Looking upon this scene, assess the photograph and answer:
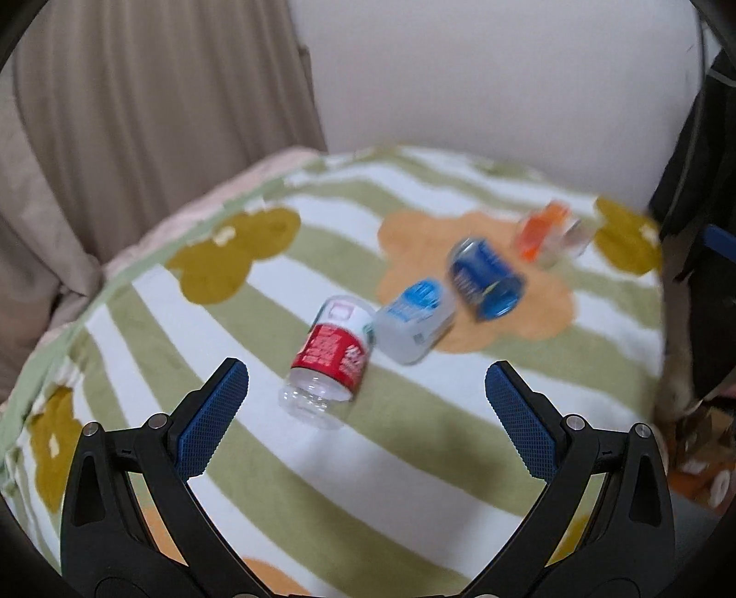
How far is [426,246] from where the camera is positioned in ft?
1.353

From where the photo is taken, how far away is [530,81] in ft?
1.349

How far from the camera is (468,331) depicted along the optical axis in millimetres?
301

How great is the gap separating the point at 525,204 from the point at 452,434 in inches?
17.51

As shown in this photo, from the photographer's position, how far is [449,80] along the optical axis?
0.521m

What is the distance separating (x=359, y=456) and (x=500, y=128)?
0.700 meters

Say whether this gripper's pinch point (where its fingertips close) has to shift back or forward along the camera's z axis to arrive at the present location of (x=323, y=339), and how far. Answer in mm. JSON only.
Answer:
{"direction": "forward", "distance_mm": 113}

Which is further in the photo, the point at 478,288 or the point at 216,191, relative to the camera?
the point at 216,191

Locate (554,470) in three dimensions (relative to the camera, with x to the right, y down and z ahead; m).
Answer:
(0.054, 0.053, 0.057)

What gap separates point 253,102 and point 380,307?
754 millimetres

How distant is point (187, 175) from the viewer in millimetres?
640

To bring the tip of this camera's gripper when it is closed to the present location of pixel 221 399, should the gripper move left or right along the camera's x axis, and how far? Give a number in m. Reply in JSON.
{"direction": "left", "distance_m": 0.052}

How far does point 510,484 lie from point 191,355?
40.2 cm

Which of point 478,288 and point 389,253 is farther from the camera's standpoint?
point 389,253

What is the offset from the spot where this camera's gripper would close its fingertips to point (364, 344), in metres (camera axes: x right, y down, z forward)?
(-0.005, 0.015, 0.132)

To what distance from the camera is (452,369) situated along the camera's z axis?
27.1cm

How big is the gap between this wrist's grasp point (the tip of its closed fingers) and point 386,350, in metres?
0.148

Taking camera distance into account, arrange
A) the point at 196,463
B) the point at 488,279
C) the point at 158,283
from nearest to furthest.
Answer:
1. the point at 196,463
2. the point at 488,279
3. the point at 158,283

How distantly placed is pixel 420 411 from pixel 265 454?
16.0cm

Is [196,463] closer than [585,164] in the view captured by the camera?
Yes

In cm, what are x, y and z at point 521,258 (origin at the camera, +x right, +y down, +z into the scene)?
(21.3, -4.6, 35.5)

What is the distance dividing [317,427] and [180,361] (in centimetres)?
22.6

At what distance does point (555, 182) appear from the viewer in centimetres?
50.0

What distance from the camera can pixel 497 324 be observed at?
11.76 inches

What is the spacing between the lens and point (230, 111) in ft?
2.051

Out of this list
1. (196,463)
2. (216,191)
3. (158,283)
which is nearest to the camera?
(196,463)

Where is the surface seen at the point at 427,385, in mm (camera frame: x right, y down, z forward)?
(57, 93, 264)
